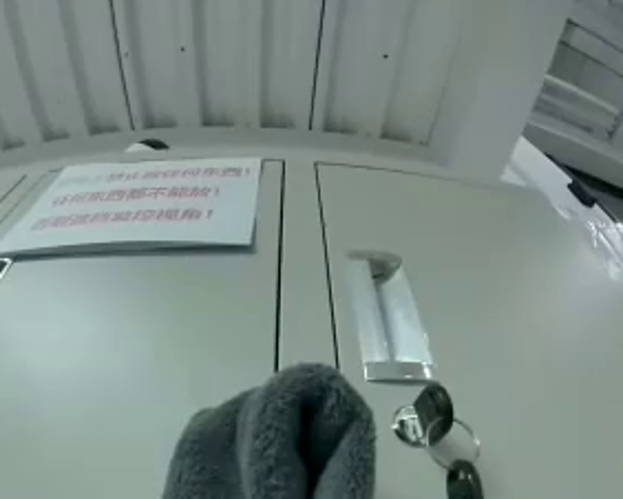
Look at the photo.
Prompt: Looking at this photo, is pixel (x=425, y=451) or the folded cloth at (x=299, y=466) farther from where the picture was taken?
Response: pixel (x=425, y=451)

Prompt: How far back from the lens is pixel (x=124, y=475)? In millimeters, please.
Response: roughly 108 mm

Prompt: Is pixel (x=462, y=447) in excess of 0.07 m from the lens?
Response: yes

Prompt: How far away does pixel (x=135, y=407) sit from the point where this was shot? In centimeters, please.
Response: roughly 13.5 cm

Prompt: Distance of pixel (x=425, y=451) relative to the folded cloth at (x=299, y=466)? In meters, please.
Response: roughly 0.090 m

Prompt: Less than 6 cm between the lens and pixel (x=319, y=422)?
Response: no

